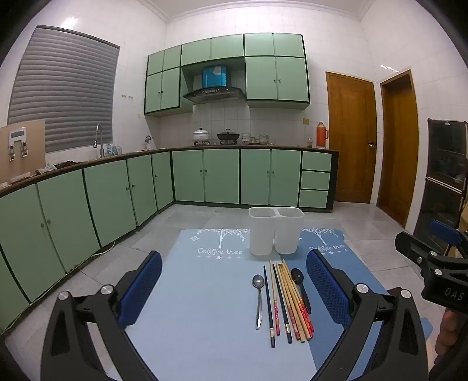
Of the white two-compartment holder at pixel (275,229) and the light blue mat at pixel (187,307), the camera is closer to the light blue mat.
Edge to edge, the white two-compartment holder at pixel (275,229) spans 14.4 cm.
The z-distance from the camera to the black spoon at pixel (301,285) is 35.7 cm.
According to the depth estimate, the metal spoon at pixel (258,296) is 33.9 cm from the camera.
